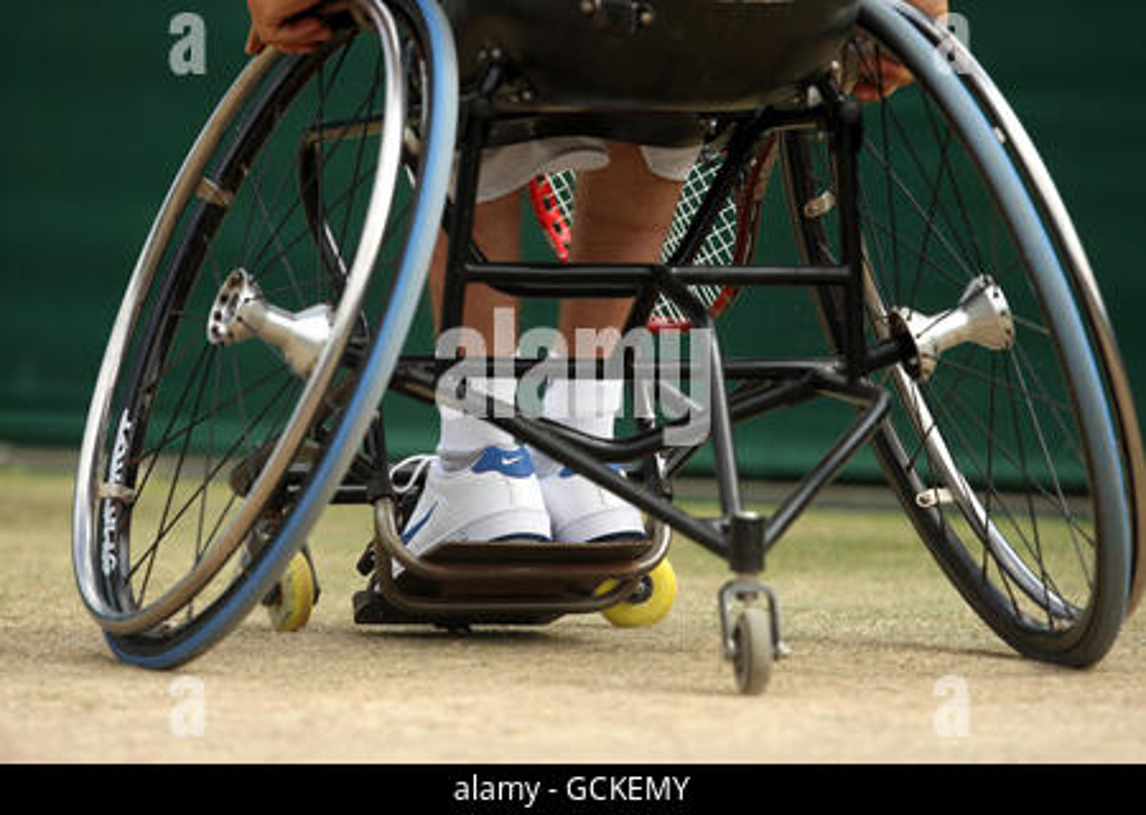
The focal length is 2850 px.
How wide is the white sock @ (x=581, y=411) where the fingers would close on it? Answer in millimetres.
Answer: 86 mm
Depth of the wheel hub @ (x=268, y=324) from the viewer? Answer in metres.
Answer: 2.605 m
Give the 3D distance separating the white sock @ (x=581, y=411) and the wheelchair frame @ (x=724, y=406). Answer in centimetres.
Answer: 45.3 cm
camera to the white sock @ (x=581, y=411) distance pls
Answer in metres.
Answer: 3.003 m
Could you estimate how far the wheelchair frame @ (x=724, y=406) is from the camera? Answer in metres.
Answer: 2.569 m
